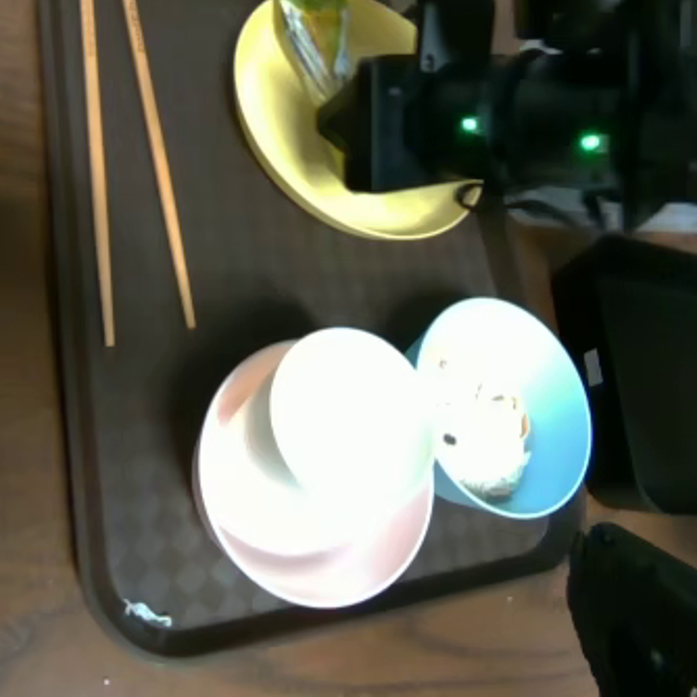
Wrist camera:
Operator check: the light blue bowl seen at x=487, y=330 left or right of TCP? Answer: Right
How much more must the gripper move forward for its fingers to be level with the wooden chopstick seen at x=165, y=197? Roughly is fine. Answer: ~292 mm
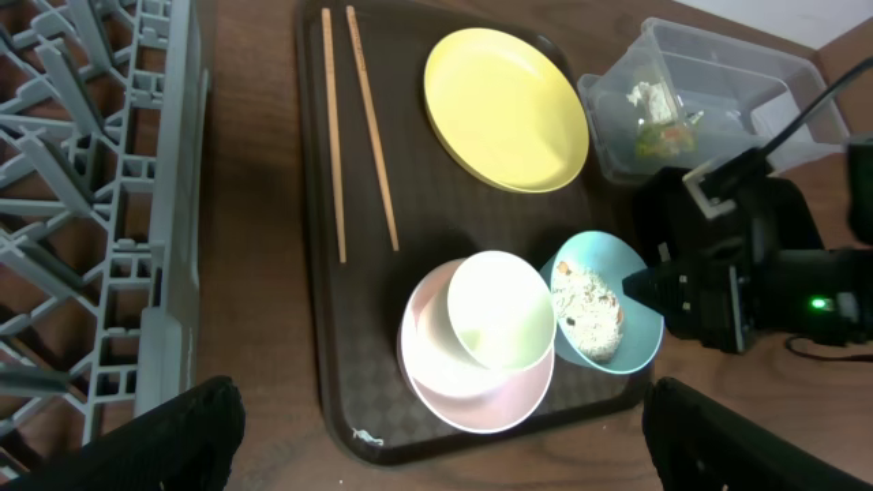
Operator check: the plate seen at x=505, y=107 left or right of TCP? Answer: Right
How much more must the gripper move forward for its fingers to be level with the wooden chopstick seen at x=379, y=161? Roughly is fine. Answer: ~294 mm
